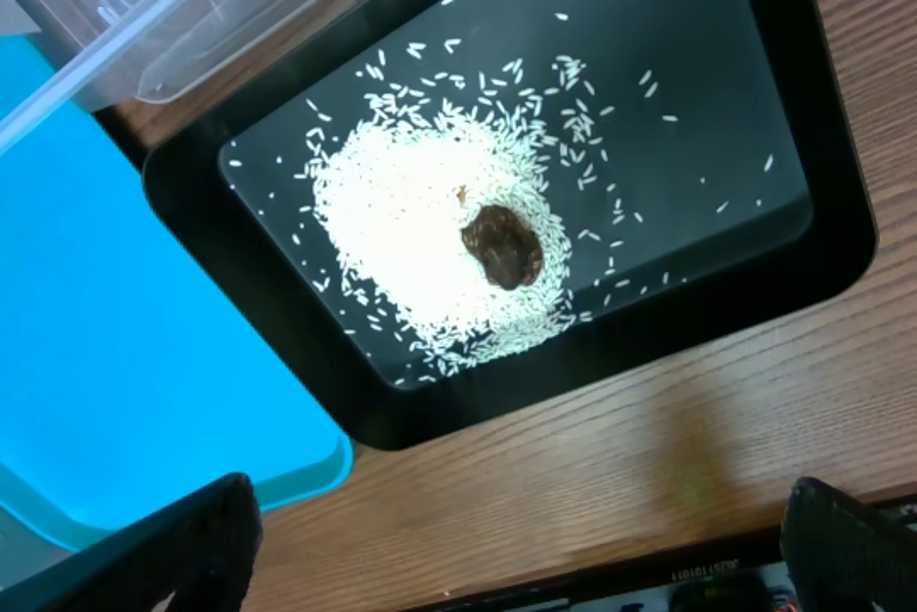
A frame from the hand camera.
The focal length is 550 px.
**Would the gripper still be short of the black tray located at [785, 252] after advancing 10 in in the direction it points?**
Nope

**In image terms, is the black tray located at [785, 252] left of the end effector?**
Nope

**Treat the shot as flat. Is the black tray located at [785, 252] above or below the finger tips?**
Above

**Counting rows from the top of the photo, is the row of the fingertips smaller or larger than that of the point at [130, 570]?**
Smaller

